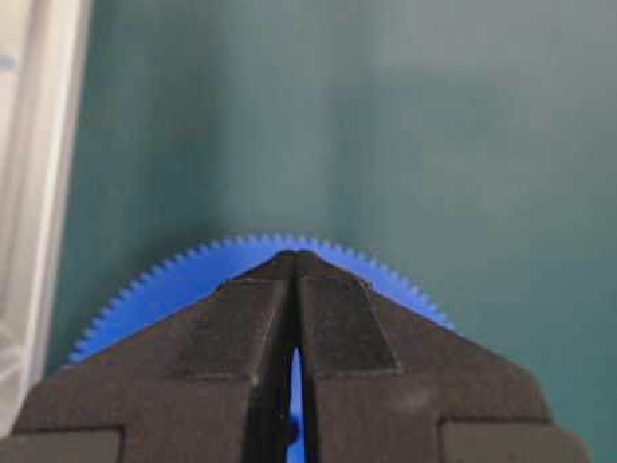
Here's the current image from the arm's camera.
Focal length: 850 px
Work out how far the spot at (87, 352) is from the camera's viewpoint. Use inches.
12.3 in
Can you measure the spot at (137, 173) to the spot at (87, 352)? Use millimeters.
85 mm
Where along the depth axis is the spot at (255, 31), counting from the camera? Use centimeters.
40.5 cm
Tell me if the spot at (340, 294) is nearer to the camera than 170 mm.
yes
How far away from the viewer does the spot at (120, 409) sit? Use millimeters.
92 mm
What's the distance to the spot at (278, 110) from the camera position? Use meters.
0.385 m
